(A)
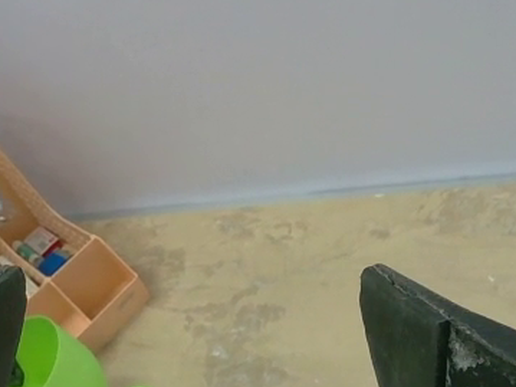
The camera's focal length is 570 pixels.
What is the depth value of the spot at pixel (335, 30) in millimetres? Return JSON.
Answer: {"answer_mm": 644}
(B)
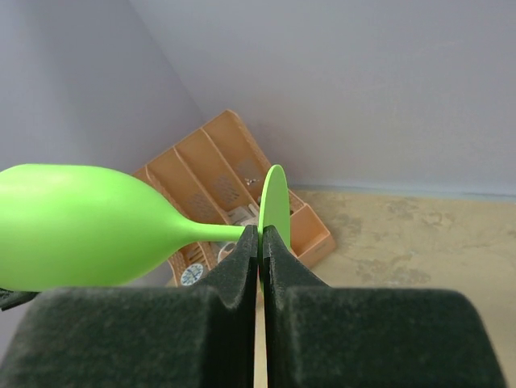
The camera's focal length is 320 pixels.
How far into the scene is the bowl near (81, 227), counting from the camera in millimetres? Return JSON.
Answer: {"answer_mm": 159}
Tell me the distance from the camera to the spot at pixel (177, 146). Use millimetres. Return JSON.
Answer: {"answer_mm": 758}
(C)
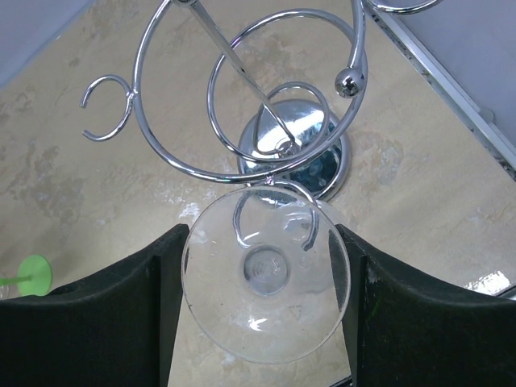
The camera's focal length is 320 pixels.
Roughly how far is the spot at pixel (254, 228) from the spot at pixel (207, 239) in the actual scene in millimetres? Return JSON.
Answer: {"answer_mm": 21}
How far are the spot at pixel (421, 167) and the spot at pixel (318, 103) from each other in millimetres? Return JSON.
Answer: {"answer_mm": 145}
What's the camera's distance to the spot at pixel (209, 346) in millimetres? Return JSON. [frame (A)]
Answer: {"answer_mm": 643}
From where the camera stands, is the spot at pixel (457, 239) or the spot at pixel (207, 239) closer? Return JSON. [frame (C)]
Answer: {"answer": "spot at pixel (207, 239)"}
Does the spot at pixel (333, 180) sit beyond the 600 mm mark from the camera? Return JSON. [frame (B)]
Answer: {"answer": true}
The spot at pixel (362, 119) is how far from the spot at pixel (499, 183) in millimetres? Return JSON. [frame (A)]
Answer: {"answer_mm": 175}
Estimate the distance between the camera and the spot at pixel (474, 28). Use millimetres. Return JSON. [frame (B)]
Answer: {"answer_mm": 432}
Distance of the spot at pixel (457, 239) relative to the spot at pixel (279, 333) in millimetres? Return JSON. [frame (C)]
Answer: {"answer_mm": 312}
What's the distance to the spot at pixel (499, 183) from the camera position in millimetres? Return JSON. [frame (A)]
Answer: {"answer_mm": 695}
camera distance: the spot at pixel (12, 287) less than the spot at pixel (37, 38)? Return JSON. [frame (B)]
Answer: {"answer": true}
